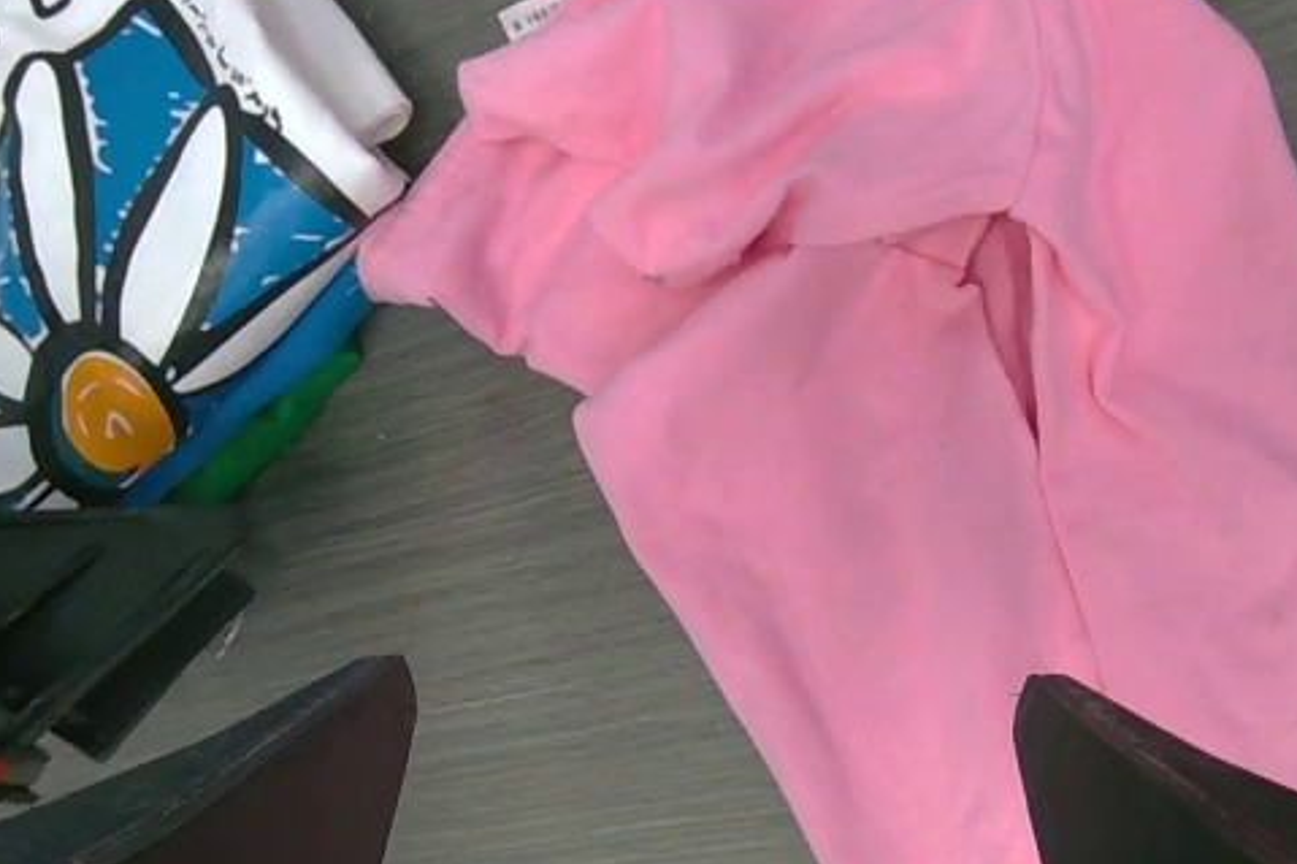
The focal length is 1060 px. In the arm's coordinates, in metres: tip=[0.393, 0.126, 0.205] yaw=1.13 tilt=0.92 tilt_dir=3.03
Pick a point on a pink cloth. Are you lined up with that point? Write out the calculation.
Pink cloth: pixel (905, 231)
Spot straight below the gripper: (951, 619)
Error right in the picture ≈ -0.012 m
Error up in the picture ≈ 0.113 m
Picture right, in the arm's axes = (cos(yaw), sin(yaw)) = (cos(1.13), sin(1.13)) = (0.427, 0.904)
Picture up, in the arm's axes = (-sin(yaw), cos(yaw)) = (-0.904, 0.427)
Move = error right × picture right + error up × picture up = -0.012 × (0.427, 0.904) + 0.113 × (-0.904, 0.427) = (-0.107, 0.037) m
New position = tip + move = (0.393, 0.126) + (-0.107, 0.037) = (0.286, 0.163) m
Length of the move = √((-0.107)² + 0.037²) = 0.113 m
Lined up (within 0.02 m)? 0.113 ≥ 0.02, so no
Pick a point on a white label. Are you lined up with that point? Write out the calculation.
White label: pixel (526, 14)
Spot straight below the gripper: (951, 619)
Error right in the picture ≈ -0.140 m
Error up in the picture ≈ 0.197 m
Picture right, in the arm's axes = (cos(yaw), sin(yaw)) = (cos(1.13), sin(1.13)) = (0.427, 0.904)
Picture up, in the arm's axes = (-sin(yaw), cos(yaw)) = (-0.904, 0.427)
Move = error right × picture right + error up × picture up = -0.140 × (0.427, 0.904) + 0.197 × (-0.904, 0.427) = (-0.238, -0.042) m
New position = tip + move = (0.393, 0.126) + (-0.238, -0.042) = (0.155, 0.084) m
Length of the move = √((-0.238)² + (-0.042)²) = 0.242 m
Lined up (within 0.02 m)? 0.242 ≥ 0.02, so no
